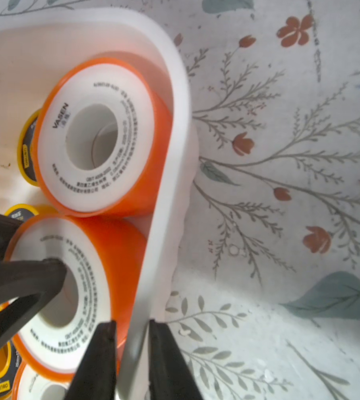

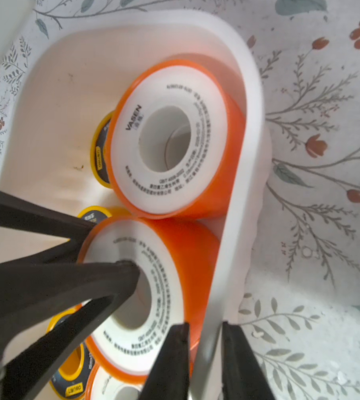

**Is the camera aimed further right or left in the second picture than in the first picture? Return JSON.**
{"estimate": "left"}

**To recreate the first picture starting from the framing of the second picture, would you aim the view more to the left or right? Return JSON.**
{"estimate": "right"}

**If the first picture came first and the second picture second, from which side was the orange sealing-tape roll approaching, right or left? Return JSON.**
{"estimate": "left"}

